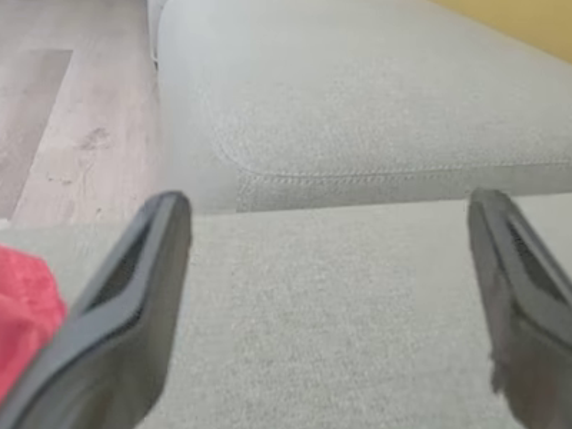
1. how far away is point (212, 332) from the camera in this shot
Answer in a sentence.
It's about 32.2 cm away.
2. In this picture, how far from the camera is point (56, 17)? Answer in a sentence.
It's 276.4 cm away.
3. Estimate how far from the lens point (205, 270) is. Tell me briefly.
37.7 cm or so.
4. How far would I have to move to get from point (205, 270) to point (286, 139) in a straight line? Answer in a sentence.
I get 29.5 cm.
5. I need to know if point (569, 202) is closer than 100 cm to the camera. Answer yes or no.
yes
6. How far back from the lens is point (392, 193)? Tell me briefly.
Roughly 62.7 cm from the viewpoint.
